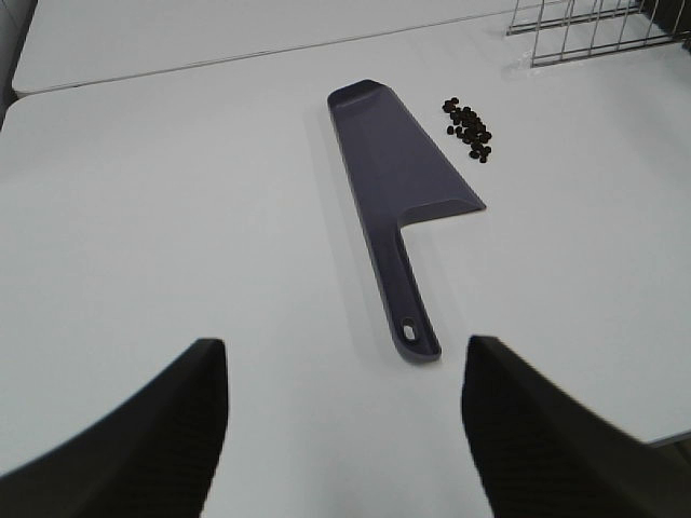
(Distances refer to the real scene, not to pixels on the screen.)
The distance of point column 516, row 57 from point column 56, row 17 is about 655 mm.
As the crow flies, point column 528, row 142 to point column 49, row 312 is 475 mm.
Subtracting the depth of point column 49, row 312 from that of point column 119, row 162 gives 122 mm.
